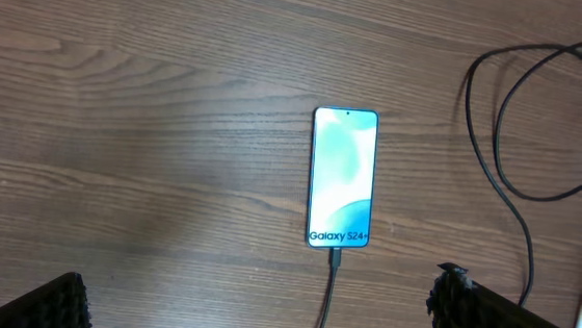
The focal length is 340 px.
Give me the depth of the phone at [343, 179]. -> 0.381 metres
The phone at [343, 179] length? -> 0.156 metres
